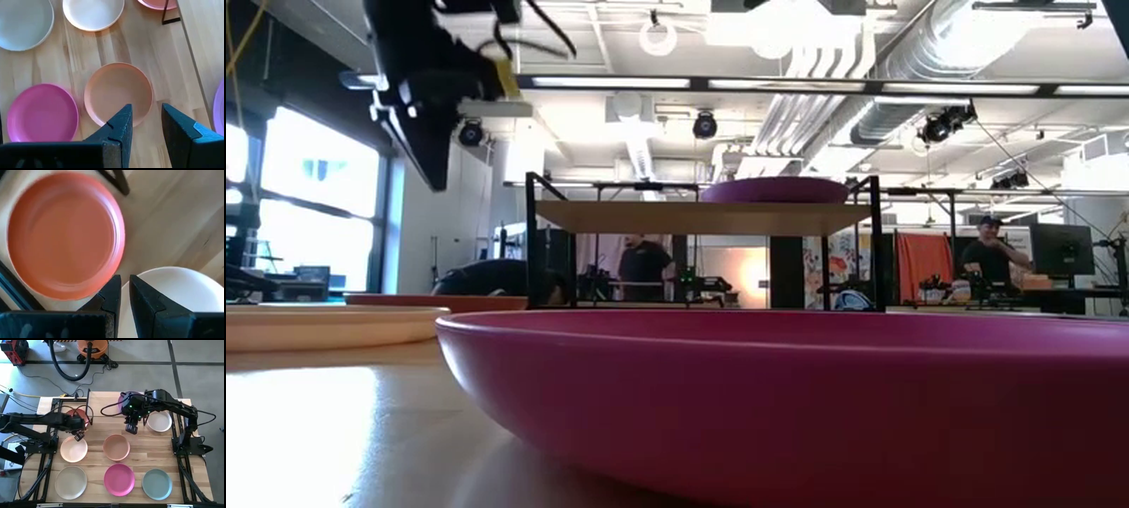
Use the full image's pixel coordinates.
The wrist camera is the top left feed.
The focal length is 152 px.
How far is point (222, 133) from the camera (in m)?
0.260
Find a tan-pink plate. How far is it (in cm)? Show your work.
Position in the image: (117, 92)
Endpoints: (84, 94), (153, 95)
Apparent size = sqrt((153 - 84)**2 + (95 - 94)**2) = 69 px
Real size ~ 19.1 cm
Distance = focal length * real size / apparent size = 152 * 19.1 / 69 = 42.1 cm
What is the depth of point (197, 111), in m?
0.417
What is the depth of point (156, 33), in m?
0.450
